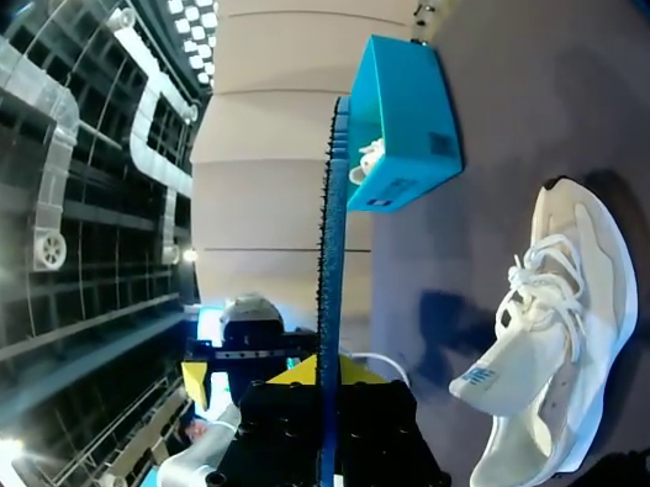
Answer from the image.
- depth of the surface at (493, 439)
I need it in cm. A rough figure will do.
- It's roughly 15 centimeters from the lens.
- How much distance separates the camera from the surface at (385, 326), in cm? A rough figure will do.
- It's about 76 centimeters away.
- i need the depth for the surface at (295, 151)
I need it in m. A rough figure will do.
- Somewhere near 1.80 meters.
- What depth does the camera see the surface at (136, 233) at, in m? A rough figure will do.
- Maybe 5.43 meters.
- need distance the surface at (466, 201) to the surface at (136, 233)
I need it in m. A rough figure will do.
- 7.18 meters or so.
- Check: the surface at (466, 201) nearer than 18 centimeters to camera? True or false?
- False
